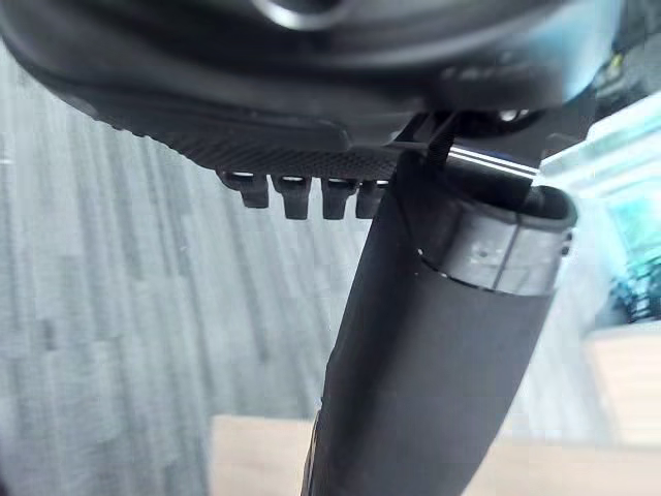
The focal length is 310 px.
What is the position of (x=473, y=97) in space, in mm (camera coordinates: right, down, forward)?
(19, -24, 44)

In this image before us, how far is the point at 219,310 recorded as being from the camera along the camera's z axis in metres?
0.678

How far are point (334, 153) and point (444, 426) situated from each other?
59mm

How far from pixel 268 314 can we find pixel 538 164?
74.9 centimetres

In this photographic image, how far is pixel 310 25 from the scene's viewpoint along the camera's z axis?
0.037 m

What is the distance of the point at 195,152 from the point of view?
7.7 cm

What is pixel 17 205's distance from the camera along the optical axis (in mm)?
505

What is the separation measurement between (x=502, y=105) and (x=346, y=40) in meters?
0.025

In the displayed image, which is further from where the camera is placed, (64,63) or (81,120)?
(81,120)

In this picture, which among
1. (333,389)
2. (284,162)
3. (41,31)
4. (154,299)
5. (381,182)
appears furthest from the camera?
(154,299)

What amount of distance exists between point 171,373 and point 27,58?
0.649m

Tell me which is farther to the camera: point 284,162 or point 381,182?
point 381,182

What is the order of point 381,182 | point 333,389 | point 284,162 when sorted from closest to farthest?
point 333,389, point 284,162, point 381,182

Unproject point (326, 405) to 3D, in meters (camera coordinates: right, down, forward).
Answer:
(-0.003, 0.030, 0.065)

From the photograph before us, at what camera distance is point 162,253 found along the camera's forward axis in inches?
24.91

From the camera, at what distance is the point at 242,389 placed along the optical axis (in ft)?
2.169

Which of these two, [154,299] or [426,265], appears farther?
[154,299]

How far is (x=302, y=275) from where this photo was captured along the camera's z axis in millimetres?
853

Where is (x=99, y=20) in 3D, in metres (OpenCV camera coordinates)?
(-0.029, -0.029, 0.036)

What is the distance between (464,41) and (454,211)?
0.067ft

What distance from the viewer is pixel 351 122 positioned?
0.051m

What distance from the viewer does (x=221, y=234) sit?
2.394ft
